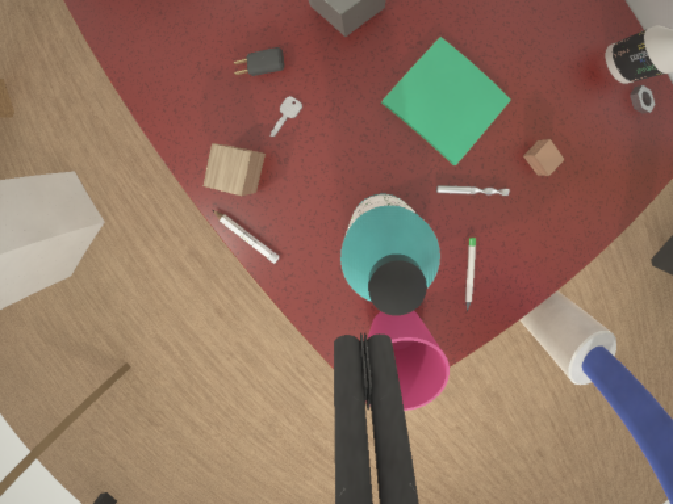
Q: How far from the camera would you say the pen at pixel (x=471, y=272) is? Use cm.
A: Estimated at 33.6 cm.
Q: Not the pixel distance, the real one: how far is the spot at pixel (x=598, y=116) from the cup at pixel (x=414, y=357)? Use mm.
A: It comes to 370 mm.
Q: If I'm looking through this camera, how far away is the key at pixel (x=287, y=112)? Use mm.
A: Estimated at 317 mm.
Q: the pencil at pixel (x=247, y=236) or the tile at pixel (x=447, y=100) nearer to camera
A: It's the tile.
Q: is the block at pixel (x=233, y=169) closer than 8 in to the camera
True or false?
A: False.
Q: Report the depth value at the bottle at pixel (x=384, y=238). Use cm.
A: I'd estimate 18.8 cm.
